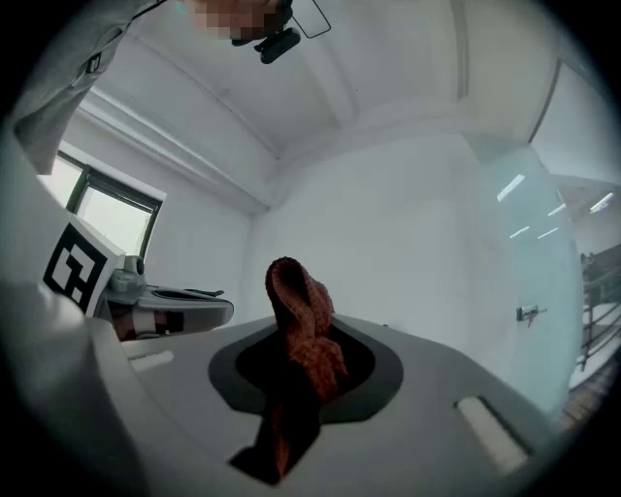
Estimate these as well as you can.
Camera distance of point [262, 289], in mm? About 1466 mm.
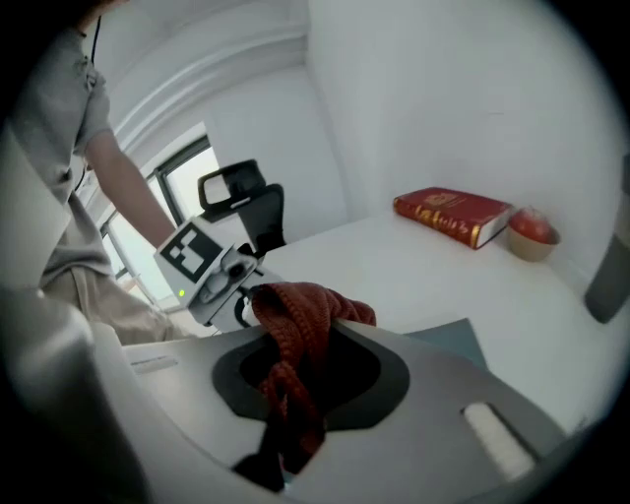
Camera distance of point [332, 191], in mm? About 1394 mm.
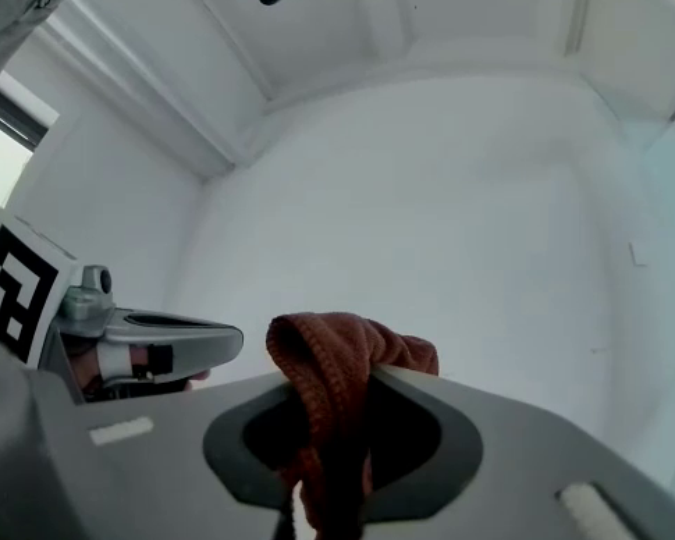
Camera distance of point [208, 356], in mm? About 121 mm.
